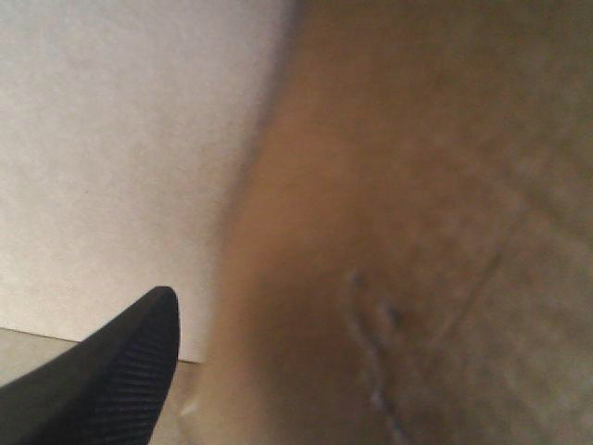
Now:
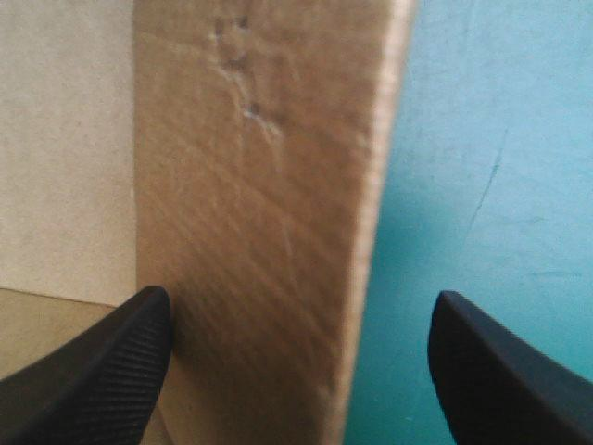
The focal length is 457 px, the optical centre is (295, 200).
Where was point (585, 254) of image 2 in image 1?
out of view
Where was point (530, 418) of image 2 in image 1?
on the gripper
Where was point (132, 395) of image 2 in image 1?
on the gripper
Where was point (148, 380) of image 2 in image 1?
on the gripper
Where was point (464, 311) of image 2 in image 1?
on the gripper
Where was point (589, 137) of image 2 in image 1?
out of view
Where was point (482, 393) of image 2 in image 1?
on the gripper
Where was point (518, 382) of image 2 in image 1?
on the gripper
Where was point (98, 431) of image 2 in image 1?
on the gripper
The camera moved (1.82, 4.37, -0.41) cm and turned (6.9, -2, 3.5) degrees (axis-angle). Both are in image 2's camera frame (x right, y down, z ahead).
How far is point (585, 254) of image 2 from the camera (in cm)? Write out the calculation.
Match in image 1: out of view, so can't triangulate
Depth ≈ 17.4 cm
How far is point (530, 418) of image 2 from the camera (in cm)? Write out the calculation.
Match in image 1: it moves with the camera, so can't triangulate
Depth ≈ 7.5 cm
